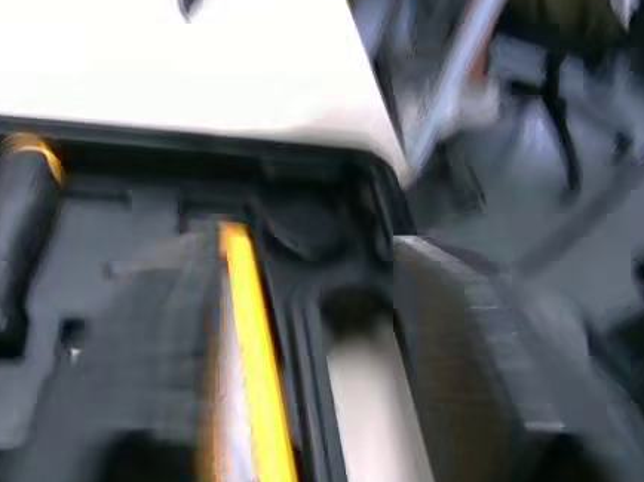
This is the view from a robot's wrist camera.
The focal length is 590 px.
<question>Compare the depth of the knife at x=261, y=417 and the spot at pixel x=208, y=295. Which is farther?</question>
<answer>knife at x=261, y=417</answer>
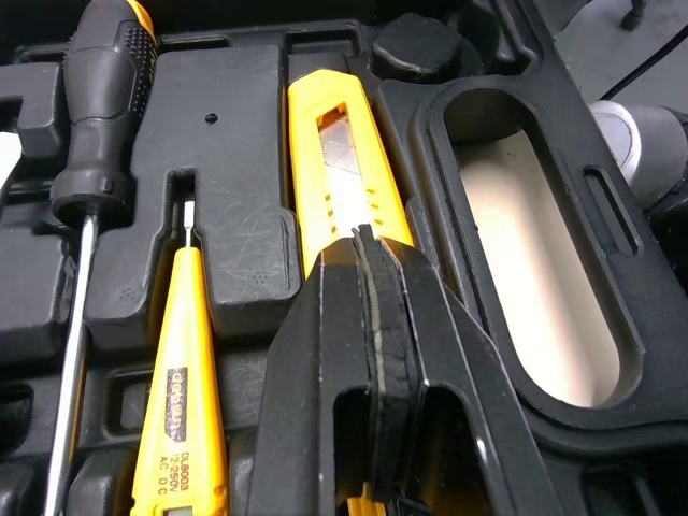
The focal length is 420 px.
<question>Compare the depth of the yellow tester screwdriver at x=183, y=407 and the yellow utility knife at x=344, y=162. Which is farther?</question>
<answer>yellow utility knife</answer>
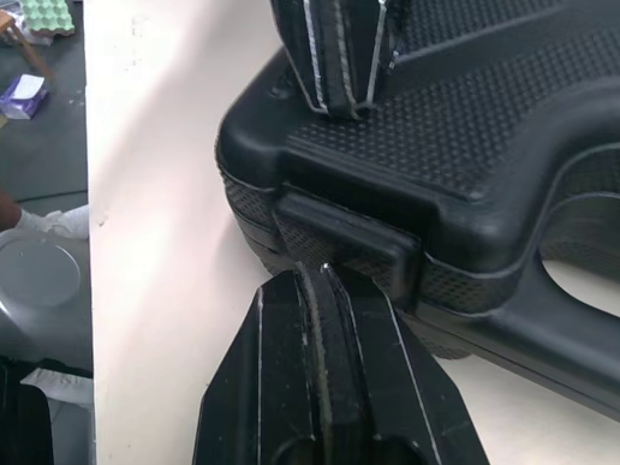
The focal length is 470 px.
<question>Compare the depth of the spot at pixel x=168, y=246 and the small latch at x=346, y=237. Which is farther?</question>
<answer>spot at pixel x=168, y=246</answer>
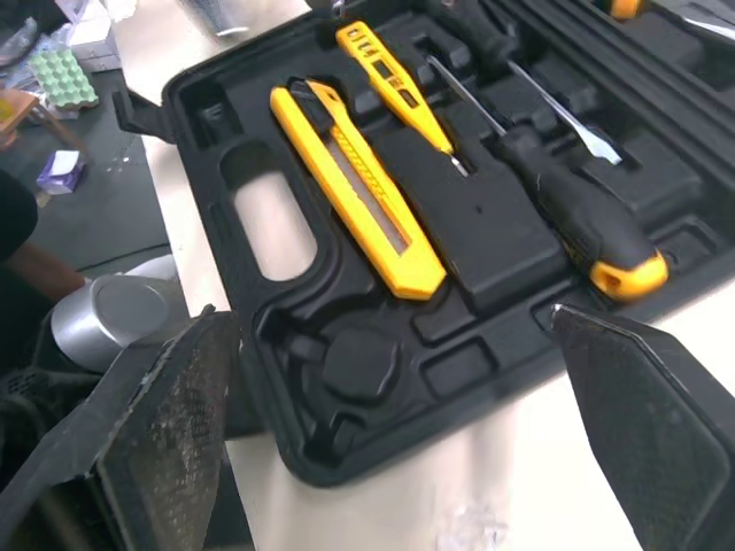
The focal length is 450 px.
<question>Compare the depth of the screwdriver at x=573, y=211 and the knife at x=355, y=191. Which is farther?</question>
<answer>knife</answer>
